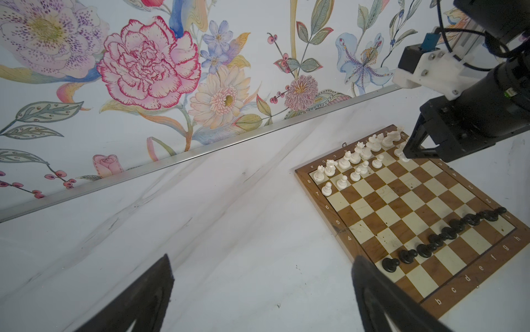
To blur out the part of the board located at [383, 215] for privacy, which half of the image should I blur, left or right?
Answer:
right
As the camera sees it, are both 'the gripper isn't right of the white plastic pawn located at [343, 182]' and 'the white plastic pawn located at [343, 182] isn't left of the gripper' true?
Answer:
yes
